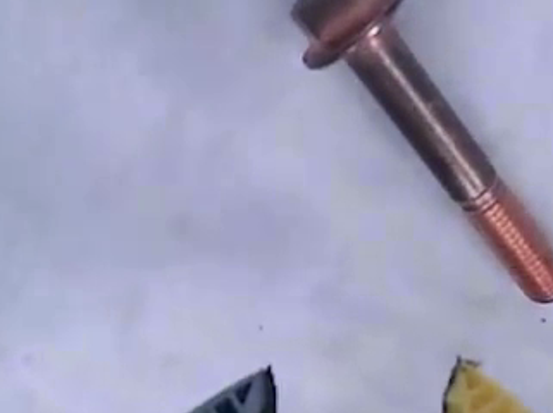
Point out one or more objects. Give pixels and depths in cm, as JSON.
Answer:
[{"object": "table", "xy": [6, 114], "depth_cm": 16.1}]

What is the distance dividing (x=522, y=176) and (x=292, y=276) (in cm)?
5.2

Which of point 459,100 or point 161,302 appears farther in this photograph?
point 161,302

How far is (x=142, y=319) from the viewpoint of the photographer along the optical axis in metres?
0.176

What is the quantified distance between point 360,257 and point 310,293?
14 millimetres

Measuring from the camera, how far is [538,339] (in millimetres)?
162

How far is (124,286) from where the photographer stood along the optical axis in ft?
0.567

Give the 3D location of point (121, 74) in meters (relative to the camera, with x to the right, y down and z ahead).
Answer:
(-0.029, -0.025, 0.154)

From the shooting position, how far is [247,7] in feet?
0.477

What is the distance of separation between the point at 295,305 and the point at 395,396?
0.106 ft

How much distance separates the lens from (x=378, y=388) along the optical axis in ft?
0.568

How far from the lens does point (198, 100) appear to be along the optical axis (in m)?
0.154

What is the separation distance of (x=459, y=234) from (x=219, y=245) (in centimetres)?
5.0

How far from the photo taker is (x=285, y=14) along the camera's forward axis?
0.145m

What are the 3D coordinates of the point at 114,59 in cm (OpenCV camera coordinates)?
(-3.0, -2.8, 15.3)

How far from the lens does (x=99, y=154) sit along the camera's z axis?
162mm

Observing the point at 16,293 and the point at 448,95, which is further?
the point at 16,293
